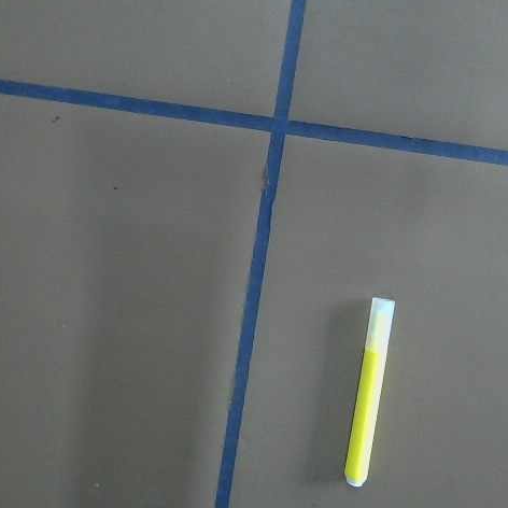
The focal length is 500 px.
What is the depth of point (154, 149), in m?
0.356
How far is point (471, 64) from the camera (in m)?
0.344
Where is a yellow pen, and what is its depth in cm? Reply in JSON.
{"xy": [368, 393], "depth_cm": 35.1}
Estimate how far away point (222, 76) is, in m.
0.351
